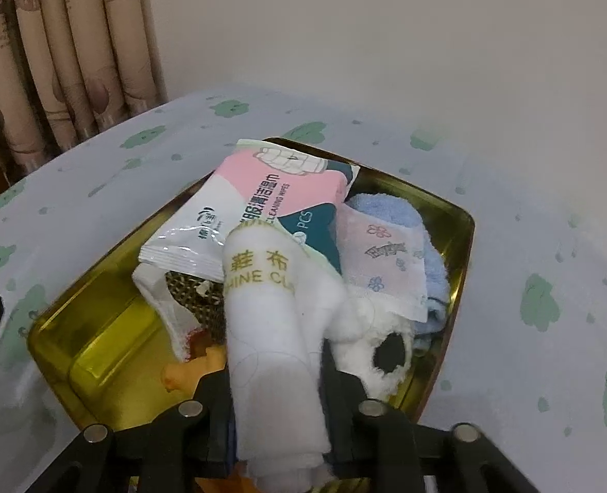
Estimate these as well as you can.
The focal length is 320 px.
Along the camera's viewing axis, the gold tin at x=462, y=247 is 0.191 meters out.
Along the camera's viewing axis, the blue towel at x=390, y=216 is 0.196 meters out.
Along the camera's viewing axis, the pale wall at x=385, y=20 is 0.298 meters out.
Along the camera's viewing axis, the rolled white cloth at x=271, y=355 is 0.080 meters out.
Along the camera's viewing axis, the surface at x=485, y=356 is 0.180 meters out.
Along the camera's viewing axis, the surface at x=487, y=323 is 0.198 meters out.
